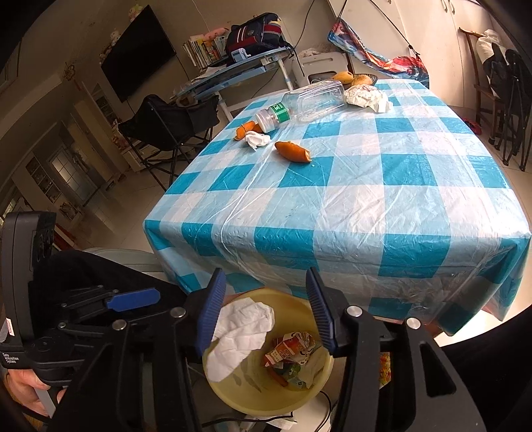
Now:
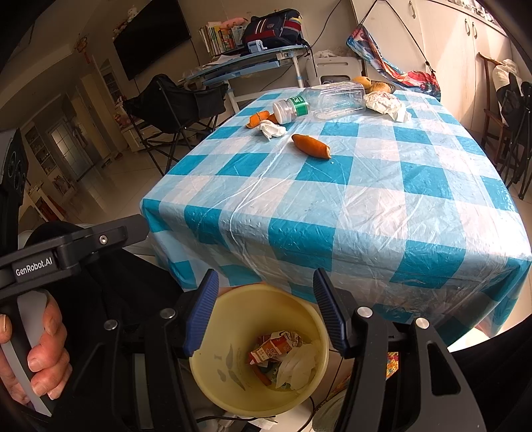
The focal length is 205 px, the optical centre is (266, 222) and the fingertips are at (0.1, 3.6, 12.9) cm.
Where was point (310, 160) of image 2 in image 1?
[292, 166]
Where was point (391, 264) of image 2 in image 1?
[373, 258]
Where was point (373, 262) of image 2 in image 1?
[355, 259]
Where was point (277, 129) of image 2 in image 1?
[261, 139]
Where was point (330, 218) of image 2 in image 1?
[309, 221]
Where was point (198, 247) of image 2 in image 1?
[199, 259]
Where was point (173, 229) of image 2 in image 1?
[175, 246]
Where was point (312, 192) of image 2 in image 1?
[293, 198]
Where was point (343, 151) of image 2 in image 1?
[324, 152]
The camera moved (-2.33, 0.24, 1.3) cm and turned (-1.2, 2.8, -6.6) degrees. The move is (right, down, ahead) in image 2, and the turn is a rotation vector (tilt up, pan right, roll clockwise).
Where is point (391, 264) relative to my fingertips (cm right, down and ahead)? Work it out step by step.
In image 1: (373, 258)
Lens distortion: too large to triangulate
Depth by eye ≈ 13.4 cm
Right of the camera ≈ 9.6 cm
Down from the camera ≈ 3.2 cm
Offset = (right, down, depth) - fingertips = (9.6, 3.2, 13.4) - (0.1, 3.6, 12.9) = (9.5, -0.4, 0.5) cm
Between the fingers? no
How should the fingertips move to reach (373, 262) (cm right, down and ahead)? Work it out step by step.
In image 1: (355, 259)
Lens distortion: too large to triangulate
Depth by eye ≈ 14.0 cm
Right of the camera ≈ 8.2 cm
Down from the camera ≈ 3.1 cm
Offset = (right, down, depth) - fingertips = (8.2, 3.1, 14.0) - (0.1, 3.6, 12.9) = (8.1, -0.5, 1.1) cm
Between the fingers? no
